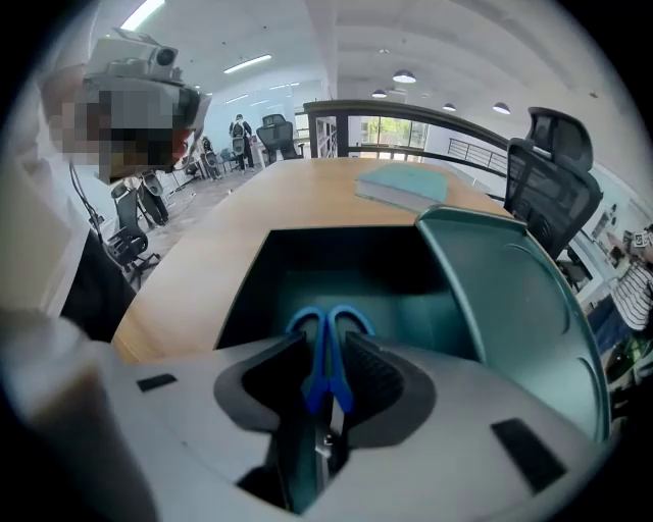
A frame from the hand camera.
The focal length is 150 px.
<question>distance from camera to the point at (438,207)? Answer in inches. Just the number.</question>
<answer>3.8</answer>
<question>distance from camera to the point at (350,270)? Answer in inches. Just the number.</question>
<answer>6.8</answer>
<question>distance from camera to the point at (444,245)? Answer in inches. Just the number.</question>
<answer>3.4</answer>
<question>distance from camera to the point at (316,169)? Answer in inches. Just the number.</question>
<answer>18.5</answer>
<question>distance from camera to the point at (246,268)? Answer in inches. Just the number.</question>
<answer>6.8</answer>
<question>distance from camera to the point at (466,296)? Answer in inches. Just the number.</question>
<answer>2.4</answer>
